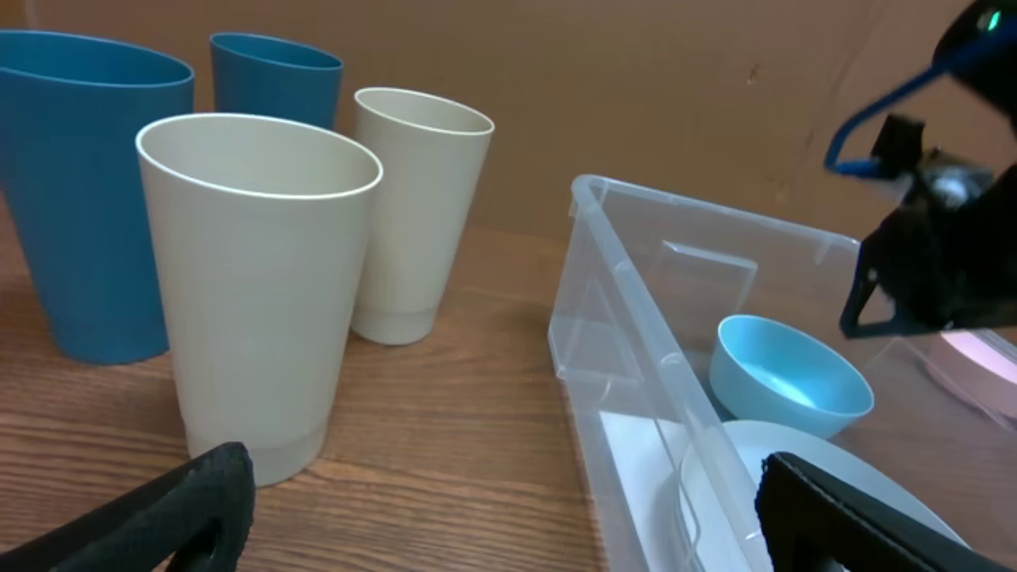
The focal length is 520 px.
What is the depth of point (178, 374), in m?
0.231
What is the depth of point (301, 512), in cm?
25.6
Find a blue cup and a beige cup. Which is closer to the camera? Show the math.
Blue cup: pixel (89, 88), depth ≈ 22.1 cm
Beige cup: pixel (425, 134), depth ≈ 29.3 cm
Compare the depths: 22.1 < 29.3
Answer: blue cup
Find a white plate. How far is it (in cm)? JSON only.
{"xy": [760, 437], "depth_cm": 33.3}
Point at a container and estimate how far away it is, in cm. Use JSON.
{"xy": [679, 261], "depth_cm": 43.8}
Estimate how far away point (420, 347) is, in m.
0.391
